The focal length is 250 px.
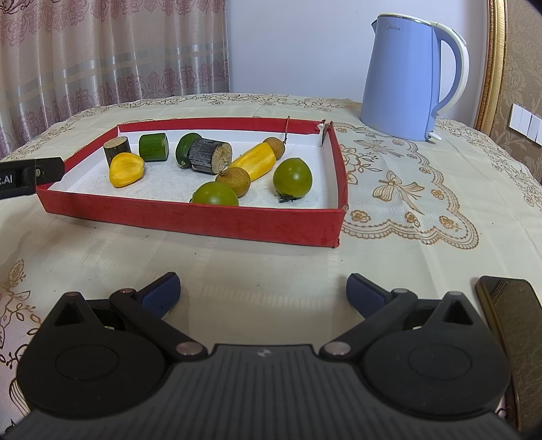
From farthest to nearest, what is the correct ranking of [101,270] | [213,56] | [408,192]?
[213,56] → [408,192] → [101,270]

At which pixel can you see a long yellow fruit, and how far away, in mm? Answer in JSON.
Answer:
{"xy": [254, 161], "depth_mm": 249}

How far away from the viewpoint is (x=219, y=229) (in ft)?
0.596

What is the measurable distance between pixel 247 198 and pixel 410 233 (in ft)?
0.495

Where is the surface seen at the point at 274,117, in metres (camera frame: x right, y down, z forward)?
(0.020, -0.178, 0.440)

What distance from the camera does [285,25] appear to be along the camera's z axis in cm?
98.0

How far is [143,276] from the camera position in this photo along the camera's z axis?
0.522 ft

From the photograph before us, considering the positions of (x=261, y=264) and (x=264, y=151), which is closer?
(x=261, y=264)

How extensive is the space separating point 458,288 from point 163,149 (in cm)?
32.6

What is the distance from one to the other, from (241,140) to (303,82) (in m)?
0.998

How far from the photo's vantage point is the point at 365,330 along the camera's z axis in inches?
2.48

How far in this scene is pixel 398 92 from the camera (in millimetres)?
359

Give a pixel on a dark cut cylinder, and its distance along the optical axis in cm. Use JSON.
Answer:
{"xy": [117, 149], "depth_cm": 26.1}

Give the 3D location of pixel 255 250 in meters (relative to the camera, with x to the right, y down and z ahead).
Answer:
(-0.005, 0.026, 0.182)

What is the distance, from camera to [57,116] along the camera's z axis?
2.269 feet

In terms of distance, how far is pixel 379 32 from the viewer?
33.5 cm

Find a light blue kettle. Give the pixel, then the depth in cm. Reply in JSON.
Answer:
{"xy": [406, 78], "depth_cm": 33.8}

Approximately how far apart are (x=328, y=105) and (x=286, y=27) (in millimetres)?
803

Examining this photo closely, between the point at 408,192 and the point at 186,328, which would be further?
the point at 408,192

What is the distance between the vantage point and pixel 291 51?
3.464 feet

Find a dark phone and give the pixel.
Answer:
[514, 325]

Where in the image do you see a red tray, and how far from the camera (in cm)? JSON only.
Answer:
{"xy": [190, 218], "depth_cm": 17.8}
